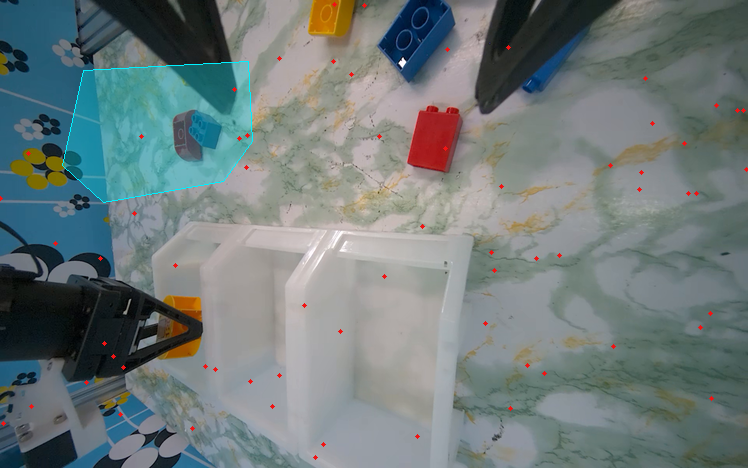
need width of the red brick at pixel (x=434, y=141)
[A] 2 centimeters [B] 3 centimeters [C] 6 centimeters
[B] 3 centimeters
